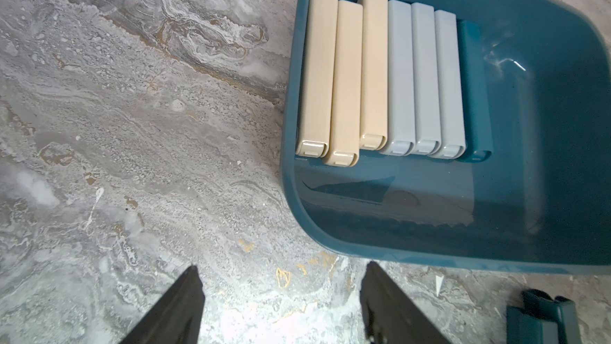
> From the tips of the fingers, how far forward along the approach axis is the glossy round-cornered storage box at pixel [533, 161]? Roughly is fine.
17 cm ahead.
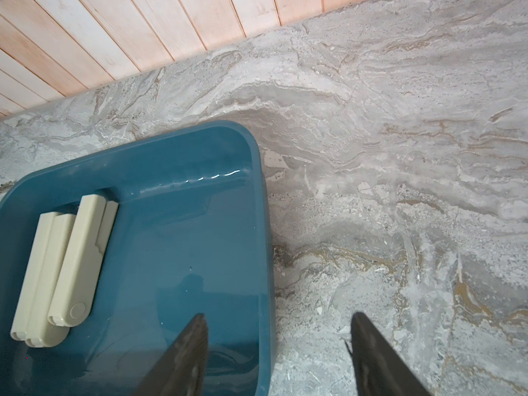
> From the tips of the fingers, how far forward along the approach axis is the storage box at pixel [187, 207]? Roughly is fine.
20 cm ahead.
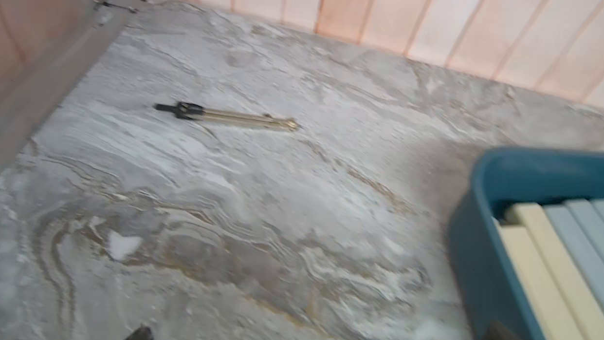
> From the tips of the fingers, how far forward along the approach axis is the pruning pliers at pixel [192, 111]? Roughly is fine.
22 cm ahead.
